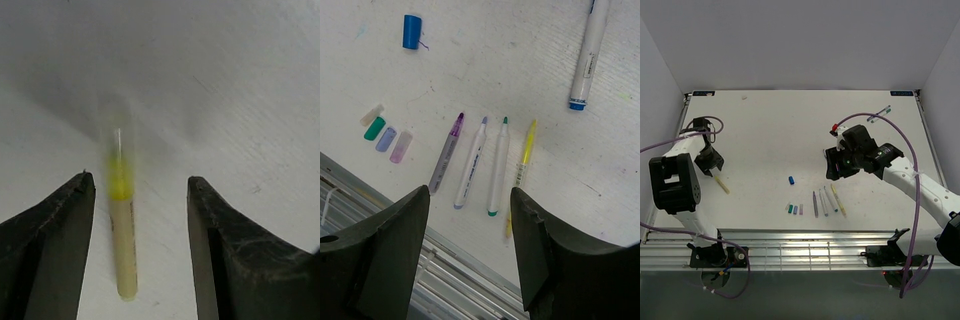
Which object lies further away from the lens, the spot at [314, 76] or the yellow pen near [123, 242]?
the yellow pen near [123, 242]
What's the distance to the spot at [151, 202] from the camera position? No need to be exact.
185 mm
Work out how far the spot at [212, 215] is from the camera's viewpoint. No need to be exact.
103 mm
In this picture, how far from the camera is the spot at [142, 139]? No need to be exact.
162 mm
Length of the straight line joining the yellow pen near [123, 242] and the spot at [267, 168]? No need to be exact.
76 mm
